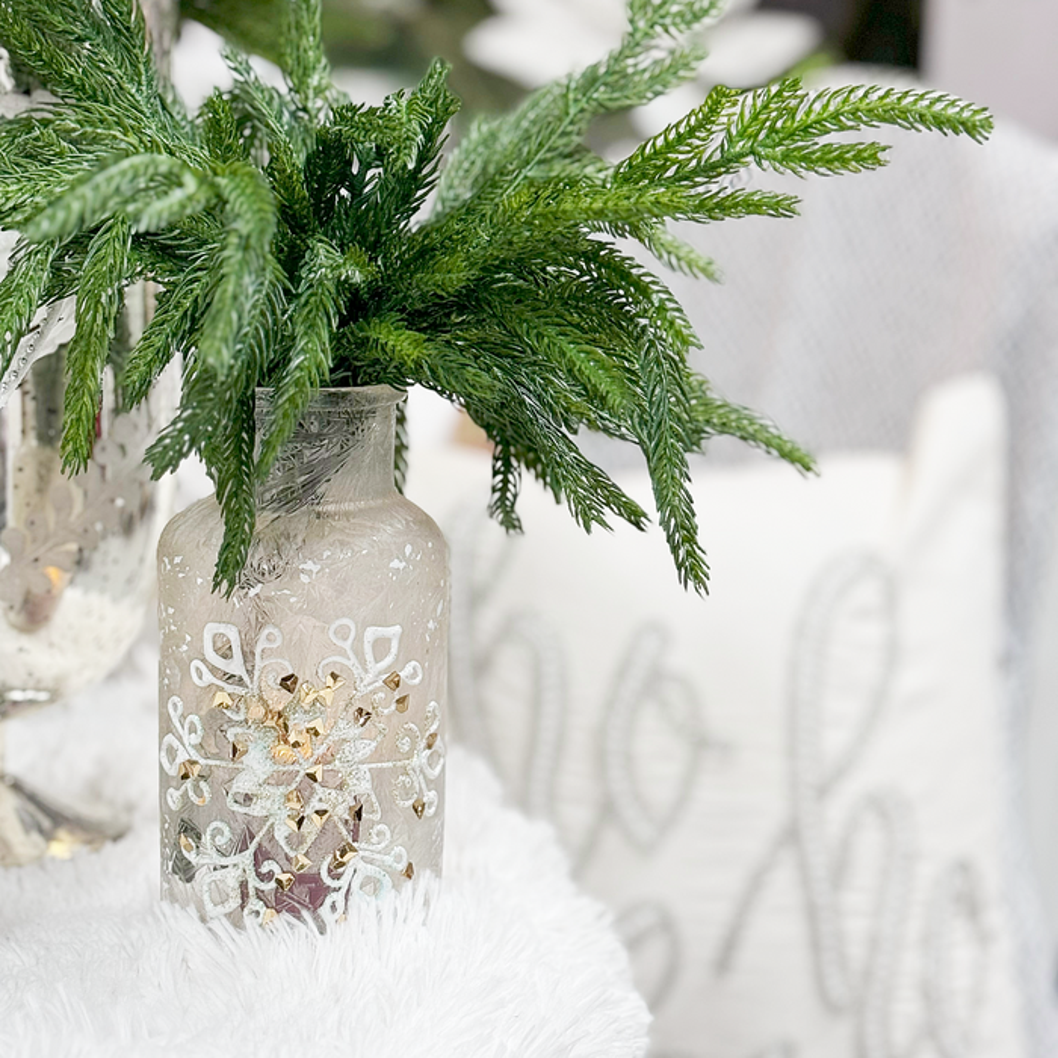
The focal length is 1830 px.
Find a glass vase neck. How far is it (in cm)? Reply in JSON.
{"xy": [333, 449], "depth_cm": 56.5}
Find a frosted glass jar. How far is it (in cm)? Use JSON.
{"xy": [304, 680], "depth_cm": 56.4}
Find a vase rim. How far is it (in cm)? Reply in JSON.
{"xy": [345, 395], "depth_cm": 56.0}
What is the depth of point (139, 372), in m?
0.52
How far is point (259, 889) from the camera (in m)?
0.57
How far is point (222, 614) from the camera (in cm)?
56.6
